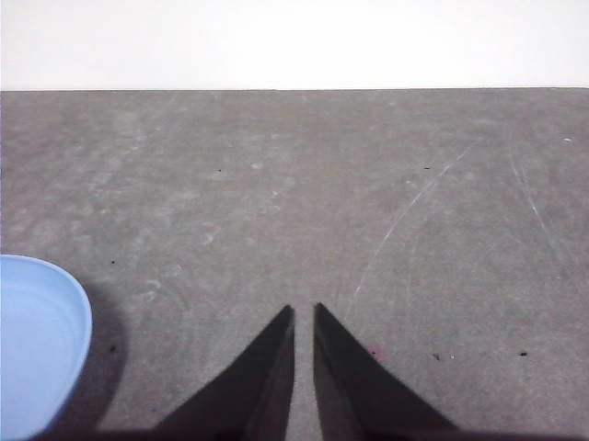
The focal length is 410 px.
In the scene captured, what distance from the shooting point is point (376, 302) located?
0.288 m

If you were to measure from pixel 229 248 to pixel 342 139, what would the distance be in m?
0.249

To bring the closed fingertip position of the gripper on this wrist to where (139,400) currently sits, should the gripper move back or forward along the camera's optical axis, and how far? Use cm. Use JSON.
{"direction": "forward", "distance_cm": 10.4}

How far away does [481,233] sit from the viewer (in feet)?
1.166

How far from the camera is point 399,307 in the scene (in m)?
0.284

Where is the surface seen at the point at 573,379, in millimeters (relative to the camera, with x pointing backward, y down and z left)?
(-237, 92, -155)

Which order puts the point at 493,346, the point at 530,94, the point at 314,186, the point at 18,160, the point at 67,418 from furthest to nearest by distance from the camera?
1. the point at 530,94
2. the point at 18,160
3. the point at 314,186
4. the point at 493,346
5. the point at 67,418

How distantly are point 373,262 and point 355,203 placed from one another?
87 mm

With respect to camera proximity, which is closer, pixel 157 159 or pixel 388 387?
pixel 388 387

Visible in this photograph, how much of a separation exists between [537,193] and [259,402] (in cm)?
41.9

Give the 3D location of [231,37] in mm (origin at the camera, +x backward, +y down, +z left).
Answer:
(-634, -278, 107)

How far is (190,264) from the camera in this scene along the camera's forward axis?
1.057 feet

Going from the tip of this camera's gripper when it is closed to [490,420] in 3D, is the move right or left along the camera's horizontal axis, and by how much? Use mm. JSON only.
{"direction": "right", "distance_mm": 97}

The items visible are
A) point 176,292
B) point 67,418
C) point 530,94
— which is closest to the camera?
point 67,418

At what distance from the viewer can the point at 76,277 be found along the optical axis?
0.309 metres

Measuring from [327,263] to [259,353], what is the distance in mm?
232

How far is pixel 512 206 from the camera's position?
392mm

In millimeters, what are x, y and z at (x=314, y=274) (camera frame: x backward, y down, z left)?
(-312, 42, -9)

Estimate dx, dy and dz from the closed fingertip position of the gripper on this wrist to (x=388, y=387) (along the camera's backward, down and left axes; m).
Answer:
(0.045, 0.002, -0.015)

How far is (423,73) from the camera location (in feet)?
2.194

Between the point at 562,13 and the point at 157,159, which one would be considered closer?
the point at 157,159

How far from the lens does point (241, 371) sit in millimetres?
84

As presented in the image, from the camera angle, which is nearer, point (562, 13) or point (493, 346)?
point (493, 346)

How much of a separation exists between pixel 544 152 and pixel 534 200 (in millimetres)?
126

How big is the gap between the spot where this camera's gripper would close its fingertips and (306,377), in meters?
0.130

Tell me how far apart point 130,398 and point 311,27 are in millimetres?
567

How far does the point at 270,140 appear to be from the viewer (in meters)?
0.522
